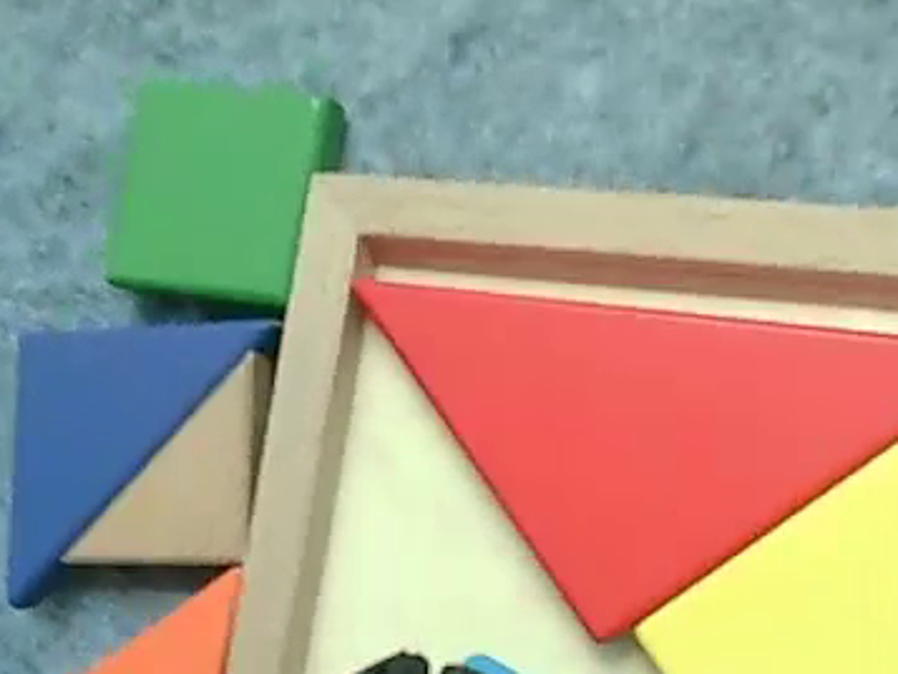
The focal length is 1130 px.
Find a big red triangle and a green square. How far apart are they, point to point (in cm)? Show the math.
Big red triangle: pixel (650, 428), depth ~ 15.8 cm
Green square: pixel (227, 192), depth ~ 18.1 cm
Gap across the image ~ 7.5 cm
Depth gap = 18.1 - 15.8 = 2.3 cm
Distance = sqrt(gap across the image**2 + depth gap**2) = sqrt(7.5**2 + 2.3**2) = 7.8 cm
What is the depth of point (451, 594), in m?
0.172
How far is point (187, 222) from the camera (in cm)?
18.3
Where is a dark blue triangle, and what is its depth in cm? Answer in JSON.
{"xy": [111, 413], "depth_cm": 18.5}
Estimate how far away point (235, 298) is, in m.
0.181
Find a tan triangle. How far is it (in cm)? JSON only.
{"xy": [174, 501], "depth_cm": 18.1}
